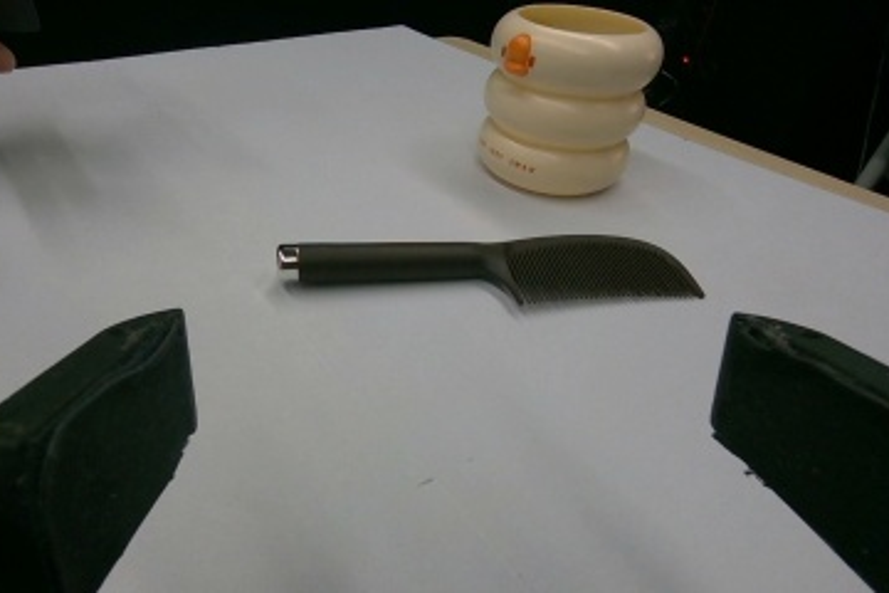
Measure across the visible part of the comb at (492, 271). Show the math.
True size ~ 20.3 cm
Opposite edges: (297, 277), (682, 266)
Size in the image = sqrt((682 - 297)**2 + (277 - 266)**2) = 385 px
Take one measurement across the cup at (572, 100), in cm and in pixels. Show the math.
True size ~ 9.8 cm
Opposite edges: (485, 89), (644, 110)
Size in the image = sqrt((644 - 485)**2 + (110 - 89)**2) = 160 px
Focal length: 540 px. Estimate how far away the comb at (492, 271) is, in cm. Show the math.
Distance = focal length * true size / size in the image = 540 * 20.3 / 385 = 28.5 cm
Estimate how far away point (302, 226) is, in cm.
31.0
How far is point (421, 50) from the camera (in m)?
0.598
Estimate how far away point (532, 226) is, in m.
0.323
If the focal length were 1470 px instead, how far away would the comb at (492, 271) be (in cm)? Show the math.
Distance = focal length * true size / size in the image = 1470 * 20.3 / 385 = 77.5 cm
